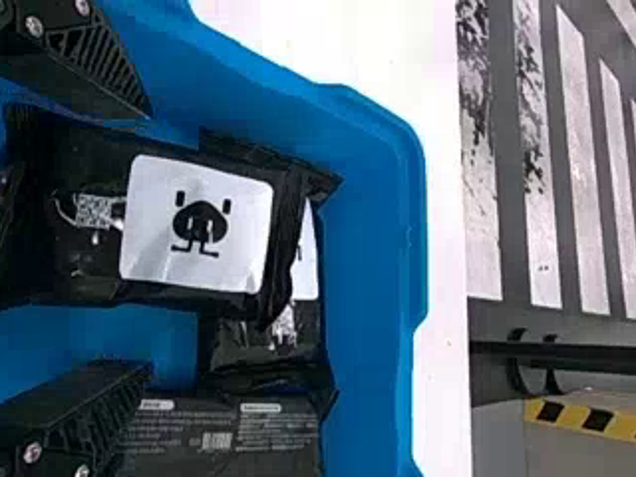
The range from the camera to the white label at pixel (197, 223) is 0.19 m.
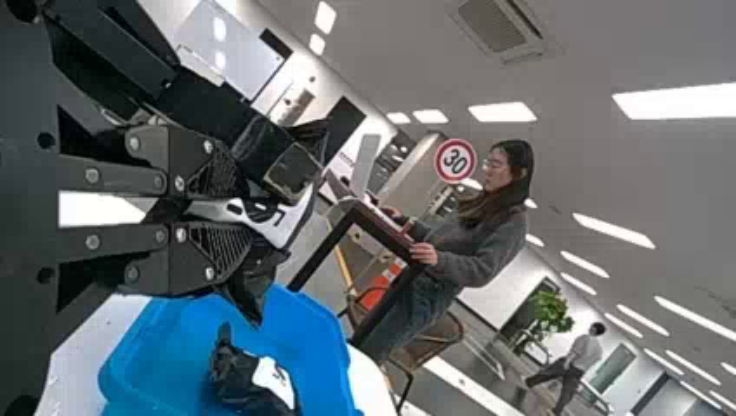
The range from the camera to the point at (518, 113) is 3.89 m.
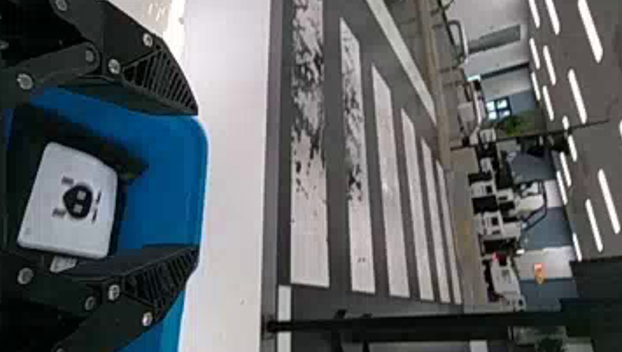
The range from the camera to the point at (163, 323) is 0.26 m.
